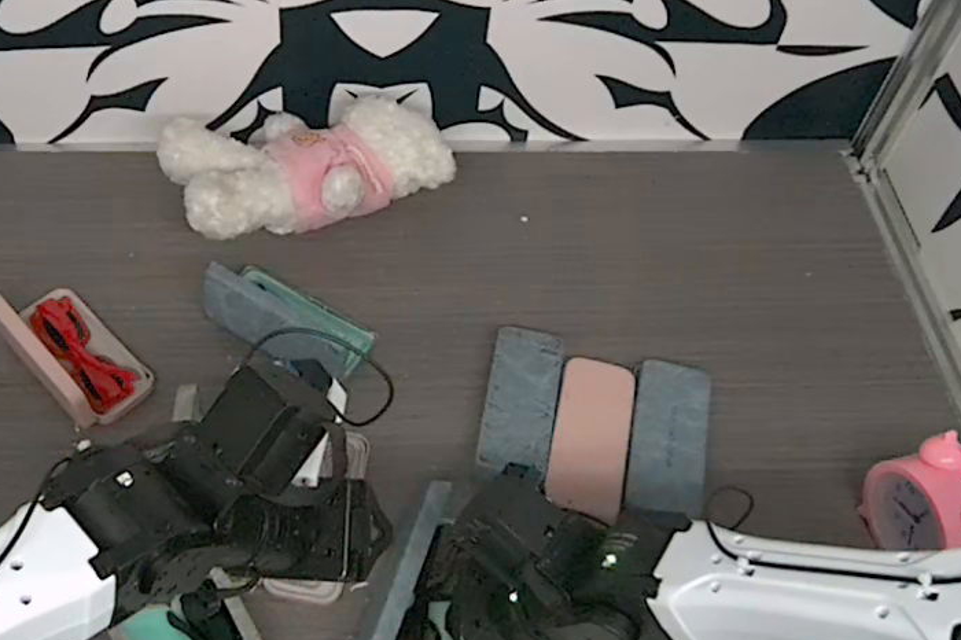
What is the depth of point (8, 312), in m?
0.98
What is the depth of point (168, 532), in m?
0.53
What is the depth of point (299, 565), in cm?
67.5
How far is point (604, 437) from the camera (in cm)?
95.9
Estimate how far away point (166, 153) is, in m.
1.11
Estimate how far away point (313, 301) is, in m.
1.07
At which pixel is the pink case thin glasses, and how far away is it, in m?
(588, 466), 0.942 m
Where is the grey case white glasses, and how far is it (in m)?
(526, 363), 1.005 m
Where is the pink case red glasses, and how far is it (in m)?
(59, 333), 1.029 m
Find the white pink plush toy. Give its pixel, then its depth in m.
(291, 172), 1.079 m
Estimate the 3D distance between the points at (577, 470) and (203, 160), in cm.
49.4
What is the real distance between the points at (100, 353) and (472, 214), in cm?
43.6
